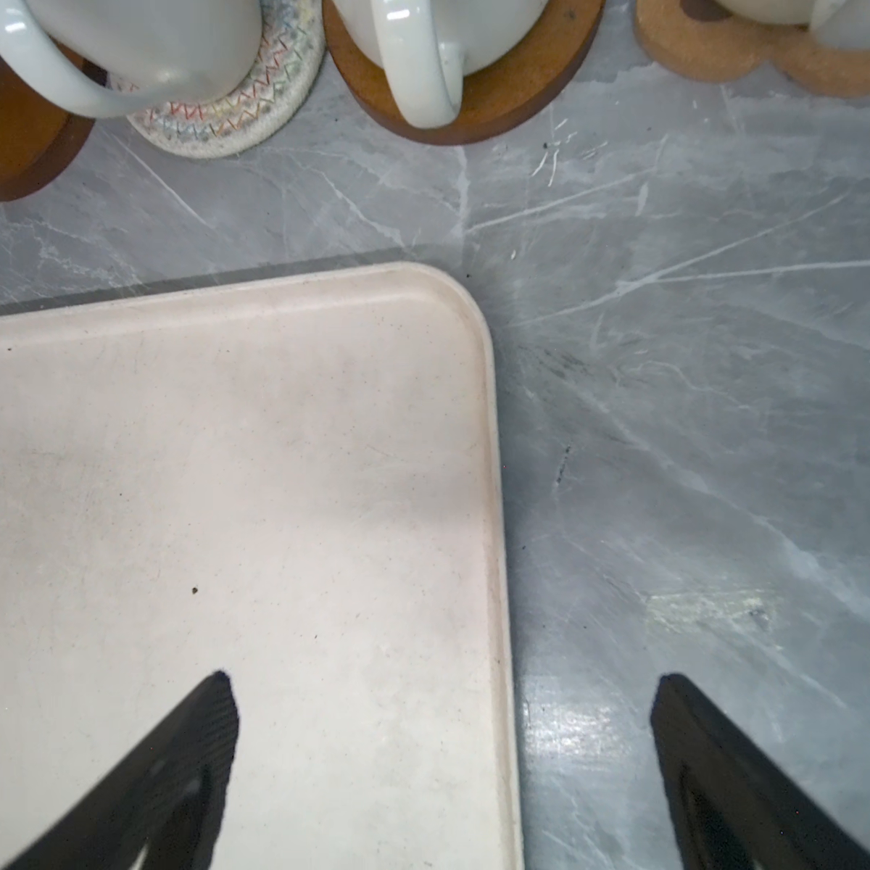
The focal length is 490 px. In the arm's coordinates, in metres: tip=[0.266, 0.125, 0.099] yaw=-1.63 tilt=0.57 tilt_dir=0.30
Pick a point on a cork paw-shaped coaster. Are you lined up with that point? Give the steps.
Cork paw-shaped coaster: at (707, 43)
Spot straight below the gripper: (495, 590)
Gap right in the picture: about 0.076 m
Gap up in the picture: about 0.177 m
Picture right, in the arm's axes = (cos(yaw), sin(yaw)) = (cos(-1.63), sin(-1.63)) = (-0.059, -0.998)
Picture up, in the arm's axes = (-sin(yaw), cos(yaw)) = (0.998, -0.059)
Move = gap right * picture right + gap up * picture up = 0.076 * (-0.059, -0.998) + 0.177 * (0.998, -0.059) = (0.172, -0.086) m
Target = tip + move = (0.266, 0.125) + (0.172, -0.086) = (0.438, 0.039) m
Distance to move = sqrt(0.172^2 + (-0.086)^2) = 0.192 m
Lined up (within 0.02 m)? 0.192 >= 0.02, so no
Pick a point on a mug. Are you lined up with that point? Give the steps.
Mug: at (185, 46)
Spot straight below the gripper: (495, 590)
Gap right in the picture: about -0.104 m
Gap up in the picture: about 0.178 m
Picture right, in the arm's axes = (cos(yaw), sin(yaw)) = (cos(-1.63), sin(-1.63)) = (-0.059, -0.998)
Picture up, in the arm's axes = (-sin(yaw), cos(yaw)) = (0.998, -0.059)
Move = gap right * picture right + gap up * picture up = -0.104 * (-0.059, -0.998) + 0.178 * (0.998, -0.059) = (0.184, 0.093) m
Target = tip + move = (0.266, 0.125) + (0.184, 0.093) = (0.450, 0.218) m
Distance to move = sqrt(0.184^2 + 0.093^2) = 0.206 m
Lined up (within 0.02 m)? 0.206 >= 0.02, so no
